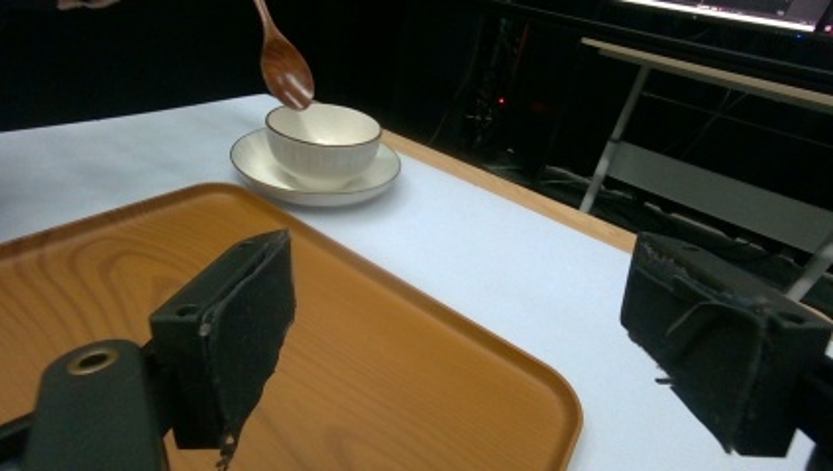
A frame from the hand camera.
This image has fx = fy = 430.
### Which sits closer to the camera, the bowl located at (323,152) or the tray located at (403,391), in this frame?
Comparing the bowl located at (323,152) and the tray located at (403,391), the smaller distance from the camera belongs to the tray.

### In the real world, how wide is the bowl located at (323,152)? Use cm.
The width of the bowl located at (323,152) is 10.3 cm.

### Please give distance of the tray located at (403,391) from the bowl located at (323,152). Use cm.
Between the tray located at (403,391) and the bowl located at (323,152), the distance is 22.8 cm.

